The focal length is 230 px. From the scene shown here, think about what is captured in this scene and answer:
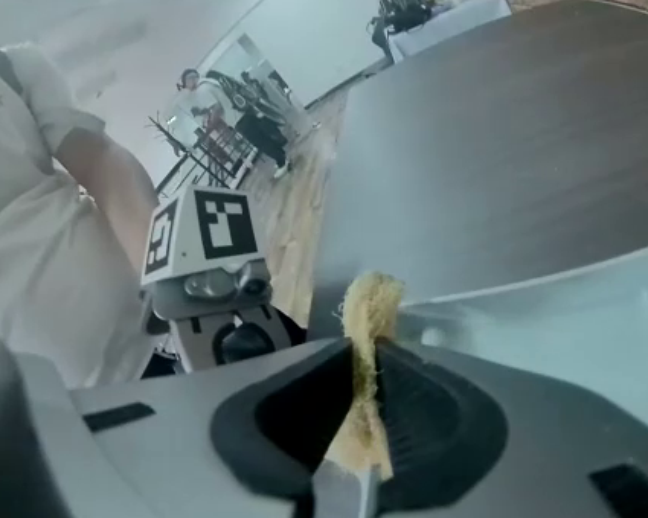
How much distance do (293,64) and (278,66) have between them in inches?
10.96

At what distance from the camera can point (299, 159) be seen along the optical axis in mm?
2742

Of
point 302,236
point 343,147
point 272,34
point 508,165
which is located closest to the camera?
point 508,165

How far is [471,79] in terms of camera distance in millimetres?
261

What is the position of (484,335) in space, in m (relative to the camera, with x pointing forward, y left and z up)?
(0.128, -0.103, -0.054)

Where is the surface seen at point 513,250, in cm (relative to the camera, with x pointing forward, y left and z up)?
(13.9, -14.2, 0.2)

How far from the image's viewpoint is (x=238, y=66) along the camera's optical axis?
10.402 ft

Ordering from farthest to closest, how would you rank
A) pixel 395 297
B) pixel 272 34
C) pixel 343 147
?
pixel 272 34 → pixel 343 147 → pixel 395 297

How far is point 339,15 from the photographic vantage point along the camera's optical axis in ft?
7.568

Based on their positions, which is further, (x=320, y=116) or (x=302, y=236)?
(x=320, y=116)

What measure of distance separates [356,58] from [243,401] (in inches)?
169.32

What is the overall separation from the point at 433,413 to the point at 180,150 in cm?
401.0

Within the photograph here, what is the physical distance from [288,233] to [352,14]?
3405 mm

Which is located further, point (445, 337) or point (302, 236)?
point (302, 236)

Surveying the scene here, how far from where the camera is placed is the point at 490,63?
0.249 meters

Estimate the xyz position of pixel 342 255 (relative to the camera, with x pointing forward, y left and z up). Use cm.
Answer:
(26.3, -2.1, 0.4)

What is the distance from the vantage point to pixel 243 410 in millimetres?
59

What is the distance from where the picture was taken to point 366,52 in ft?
8.901

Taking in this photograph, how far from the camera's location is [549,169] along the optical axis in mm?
135

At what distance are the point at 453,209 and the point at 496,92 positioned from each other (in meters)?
0.221

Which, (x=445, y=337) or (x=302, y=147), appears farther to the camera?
(x=302, y=147)

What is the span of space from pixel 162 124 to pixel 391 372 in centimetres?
445.4

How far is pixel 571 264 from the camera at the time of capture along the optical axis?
10.5 centimetres
